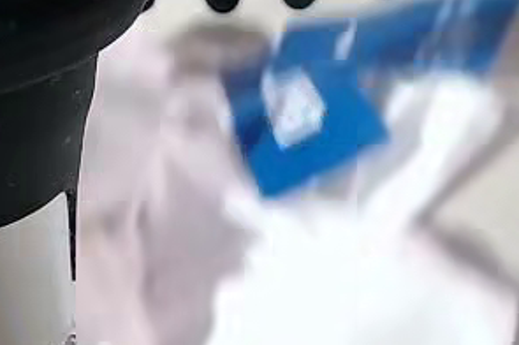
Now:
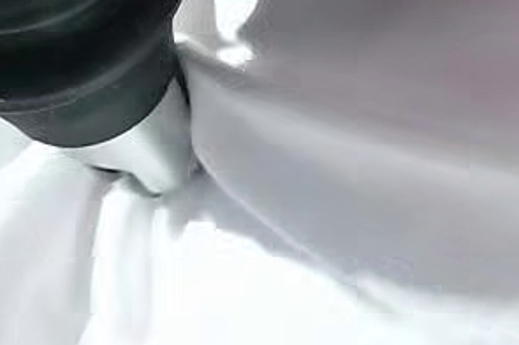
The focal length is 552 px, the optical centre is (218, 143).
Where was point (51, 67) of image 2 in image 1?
on the gripper
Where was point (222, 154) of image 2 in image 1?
out of view
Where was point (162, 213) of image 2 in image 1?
out of view
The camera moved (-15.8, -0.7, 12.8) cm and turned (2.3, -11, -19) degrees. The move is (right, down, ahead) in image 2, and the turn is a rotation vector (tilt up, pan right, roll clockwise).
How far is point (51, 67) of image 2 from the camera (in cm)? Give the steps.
Match in image 1: it moves with the camera, so can't triangulate
Estimated depth ~ 6.0 cm
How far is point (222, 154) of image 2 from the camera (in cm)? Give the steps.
Match in image 1: out of view, so can't triangulate
Estimated depth ~ 8.3 cm
